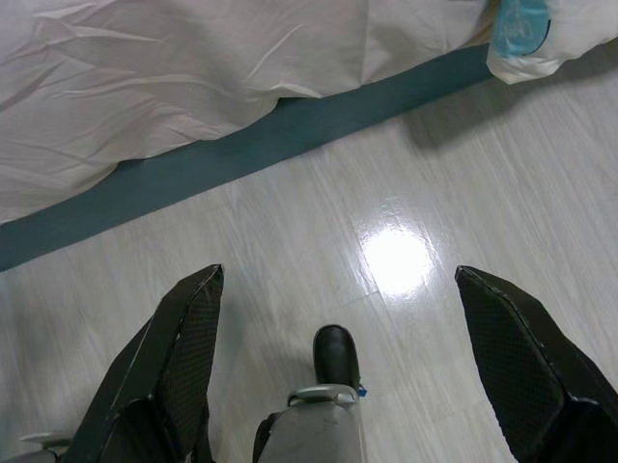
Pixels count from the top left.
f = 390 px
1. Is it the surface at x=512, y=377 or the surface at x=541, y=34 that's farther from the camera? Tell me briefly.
Looks like the surface at x=541, y=34.
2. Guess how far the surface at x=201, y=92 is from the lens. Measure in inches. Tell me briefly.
Close to 15.5 inches.
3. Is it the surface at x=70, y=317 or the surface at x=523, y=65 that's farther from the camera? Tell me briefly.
I think the surface at x=70, y=317.
